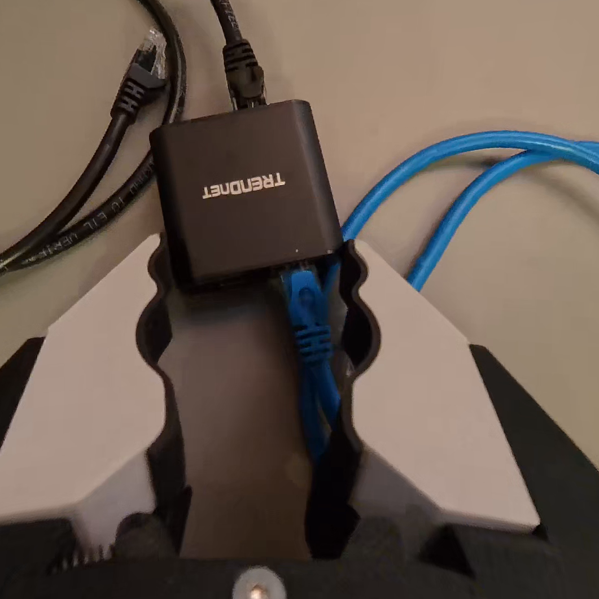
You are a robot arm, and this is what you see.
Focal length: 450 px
Operator: How far does the surface at <365, 492> sit from the black switch @ <243, 189>? No need to be exact.
Robot: 9 cm.
Operator: Tell me the distance between the camera and the black switch @ <243, 189>. No need to be exact.
Robot: 14 cm.
Operator: Can you measure the surface at <292, 255> to the surface at <412, 428>? No need to be exact.
Robot: 7 cm.
Operator: Let me know the depth of the surface at <412, 428>. No need to be exact.
Robot: 8 cm.
Operator: Looking at this photo, what's the depth of the surface at <194, 595>? No need to be exact.
Robot: 5 cm.
Operator: Camera-to-surface at <27, 429> range? No need to be exact.
Robot: 7 cm.
Operator: Report the depth value at the surface at <209, 469>. No need to be exact.
Robot: 14 cm.
